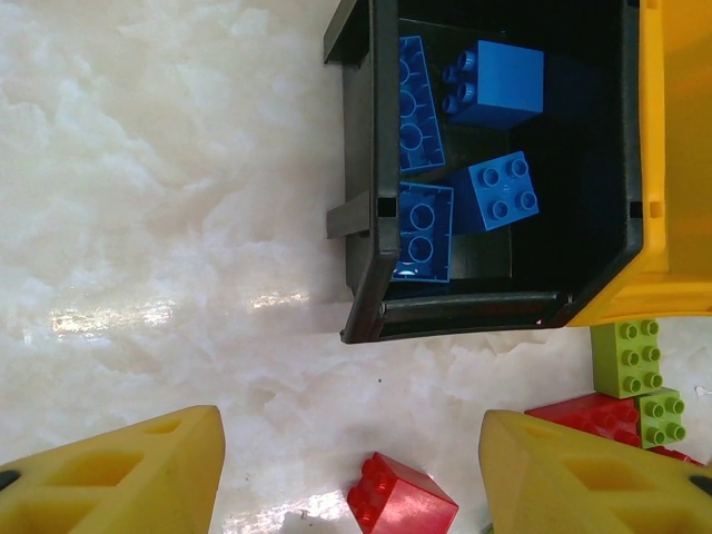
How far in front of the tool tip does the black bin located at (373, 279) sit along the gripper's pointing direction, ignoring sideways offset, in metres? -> Close to 0.076 metres.
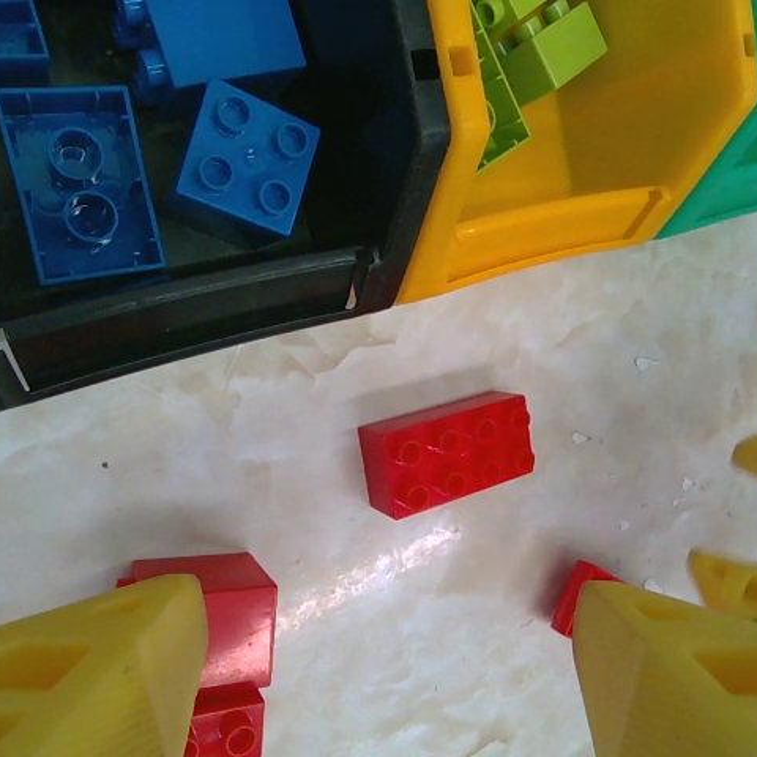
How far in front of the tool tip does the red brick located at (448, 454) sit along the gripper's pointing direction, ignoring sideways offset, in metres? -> Close to 0.122 metres.
